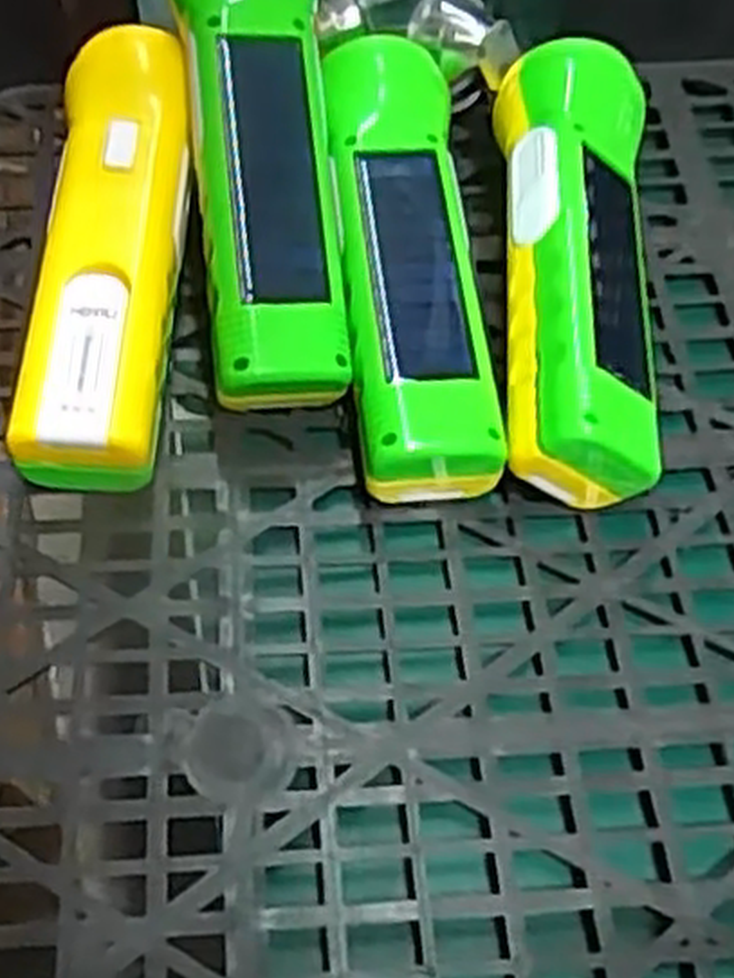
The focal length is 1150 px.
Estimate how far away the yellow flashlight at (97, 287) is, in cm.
38.0
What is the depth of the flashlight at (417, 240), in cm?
38.4
